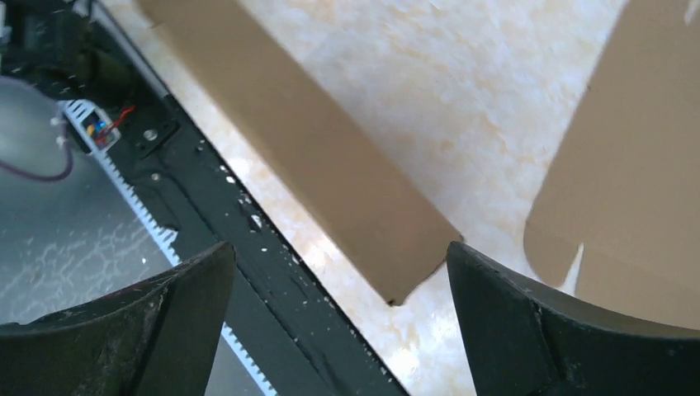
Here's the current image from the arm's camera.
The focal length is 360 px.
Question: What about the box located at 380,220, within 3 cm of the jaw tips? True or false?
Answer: false

